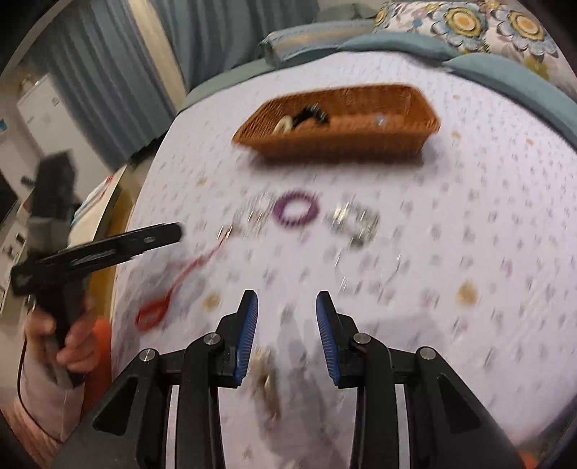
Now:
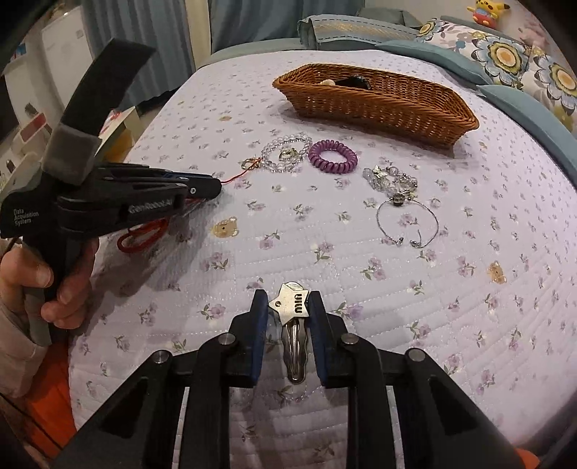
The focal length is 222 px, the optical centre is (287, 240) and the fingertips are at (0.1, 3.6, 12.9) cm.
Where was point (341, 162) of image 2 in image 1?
[303, 213]
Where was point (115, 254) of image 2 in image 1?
[134, 333]
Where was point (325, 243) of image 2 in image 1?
[289, 304]
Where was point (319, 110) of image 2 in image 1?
[281, 154]
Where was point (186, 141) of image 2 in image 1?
[172, 213]
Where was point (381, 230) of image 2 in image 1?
[339, 280]
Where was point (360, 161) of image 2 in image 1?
[321, 205]
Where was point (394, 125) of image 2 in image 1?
[354, 151]
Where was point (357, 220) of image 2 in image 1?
[317, 274]
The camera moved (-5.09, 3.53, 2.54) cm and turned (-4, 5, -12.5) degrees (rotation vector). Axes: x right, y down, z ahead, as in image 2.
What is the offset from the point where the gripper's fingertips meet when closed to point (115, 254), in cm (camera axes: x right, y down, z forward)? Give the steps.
Match in image 1: (134, 333)
Lens distortion: too large to triangulate
Depth ≈ 15.9 cm
Right of the camera ≈ -15.9 cm
Down from the camera ≈ 1.3 cm
Offset = (right, down, depth) - fingertips = (-15.9, 1.3, 15.9) - (0.1, 3.6, 12.9) = (-16.0, -2.3, 3.0) cm
Between the fingers? no
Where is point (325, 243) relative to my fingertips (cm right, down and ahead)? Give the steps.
Match in image 1: (289, 304)
Lens distortion: small
Without the rotation = (289, 304) rotated by (4, -5, 12.5) degrees = (258, 285)
Disparity in x = 258 - 325 = -67 px
Pixels from centre = 258 - 287 = -29 px
Depth = (focal length × move right - pixels from centre × move ahead) / disparity = (222 × (-5.09) - (-29) × 2.54) / (-67) = (-1129.98 - (-73.66)) / (-67) = -1056.32 / (-67) = 15.8 cm
Right of the camera = (x - centre x) × depth / focal length = (325 - 287) × 15.8 / 222 = 2.7 cm
Down from the camera = (y - centre y) × depth / focal length = (243 - 240) × 15.8 / 222 = 0.2 cm
Offset = (right, down, depth) - fingertips = (2.7, 0.2, 15.8) - (0.1, 3.6, 12.9) = (2.6, -3.4, 2.9) cm
Between the fingers? no
